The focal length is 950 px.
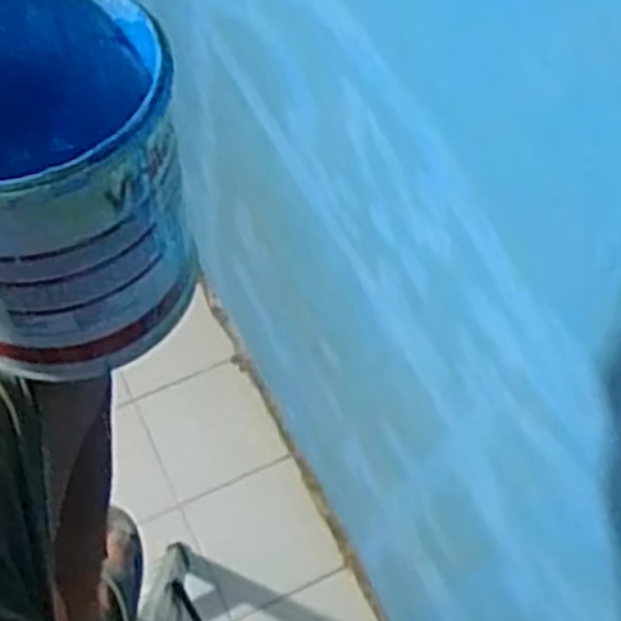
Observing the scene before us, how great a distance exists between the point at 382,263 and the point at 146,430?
52.75 inches

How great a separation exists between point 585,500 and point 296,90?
73.6 centimetres

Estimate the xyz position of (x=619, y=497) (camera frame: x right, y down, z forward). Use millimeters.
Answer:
(337, 205, 1067)

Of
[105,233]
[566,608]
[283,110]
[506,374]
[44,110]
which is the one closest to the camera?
[105,233]

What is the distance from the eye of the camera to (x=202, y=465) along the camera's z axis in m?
2.56

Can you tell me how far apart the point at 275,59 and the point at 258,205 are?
2.822ft

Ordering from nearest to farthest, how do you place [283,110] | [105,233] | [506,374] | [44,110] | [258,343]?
[105,233], [44,110], [506,374], [283,110], [258,343]

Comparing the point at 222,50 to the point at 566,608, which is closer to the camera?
the point at 566,608

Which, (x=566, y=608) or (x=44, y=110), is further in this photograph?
(x=566, y=608)

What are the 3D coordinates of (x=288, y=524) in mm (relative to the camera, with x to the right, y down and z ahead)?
(-57, 555, 2471)

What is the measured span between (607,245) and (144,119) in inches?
19.41

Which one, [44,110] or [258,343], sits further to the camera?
[258,343]

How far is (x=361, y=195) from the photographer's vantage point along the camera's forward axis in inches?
54.61

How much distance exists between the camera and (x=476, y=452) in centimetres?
140.2

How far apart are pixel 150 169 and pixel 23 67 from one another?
0.16 metres

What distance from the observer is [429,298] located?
1.32 m

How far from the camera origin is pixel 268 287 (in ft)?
8.22

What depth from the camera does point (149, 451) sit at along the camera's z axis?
2574 mm

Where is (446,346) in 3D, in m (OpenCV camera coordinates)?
(0.191, 0.050, 1.357)

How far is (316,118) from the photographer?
1434 mm

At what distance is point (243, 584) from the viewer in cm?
239.5

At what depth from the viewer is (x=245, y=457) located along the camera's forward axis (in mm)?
2575

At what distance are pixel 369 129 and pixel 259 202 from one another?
3.374 feet
